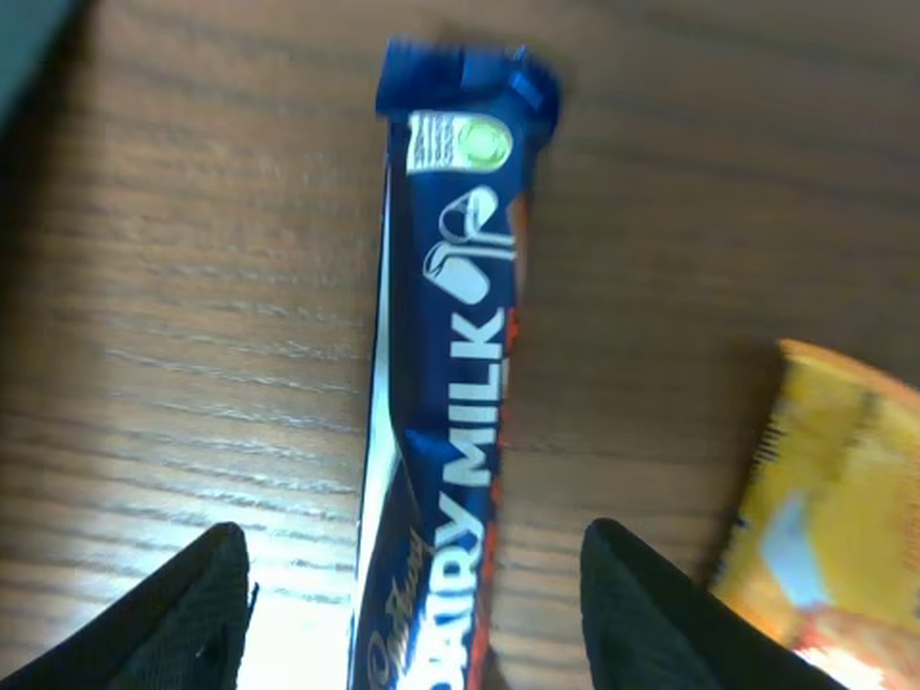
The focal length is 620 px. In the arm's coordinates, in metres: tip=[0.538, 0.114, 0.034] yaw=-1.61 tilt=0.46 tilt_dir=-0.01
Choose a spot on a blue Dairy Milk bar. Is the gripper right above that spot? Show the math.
Blue Dairy Milk bar: pixel (451, 384)
Going straight down, the gripper lands at: (407, 532)
Gap right in the picture: about 0.008 m
Gap up in the picture: about 0.027 m
Picture right, in the arm's axes = (cos(yaw), sin(yaw)) = (cos(-1.61), sin(-1.61)) = (-0.039, -0.999)
Picture up, in the arm's axes = (-sin(yaw), cos(yaw)) = (0.999, -0.039)
Move = gap right * picture right + gap up * picture up = 0.008 * (-0.039, -0.999) + 0.027 * (0.999, -0.039) = (0.027, -0.009) m
Goal = tip + move = (0.538, 0.114) + (0.027, -0.009) = (0.565, 0.105) m
Length of the move = sqrt(0.027^2 + (-0.009)^2) = 0.028 m
Lined up (within 0.02 m)? 0.028 >= 0.02, so no
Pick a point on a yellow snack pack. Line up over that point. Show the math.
Yellow snack pack: pixel (882, 518)
Going straight down, the gripper lands at: (407, 532)
Gap right in the picture: about 0.084 m
Gap up in the picture: about 0.004 m
Picture right, in the arm's axes = (cos(yaw), sin(yaw)) = (cos(-1.61), sin(-1.61)) = (-0.039, -0.999)
Picture up, in the arm's axes = (-sin(yaw), cos(yaw)) = (0.999, -0.039)
Move = gap right * picture right + gap up * picture up = 0.084 * (-0.039, -0.999) + 0.004 * (0.999, -0.039) = (0.001, -0.084) m
Goal = tip + move = (0.538, 0.114) + (0.001, -0.084) = (0.539, 0.030) m
Length of the move = sqrt(0.001^2 + (-0.084)^2) = 0.084 m
Lined up before the move (within 0.02 m)? 0.084 >= 0.02, so no
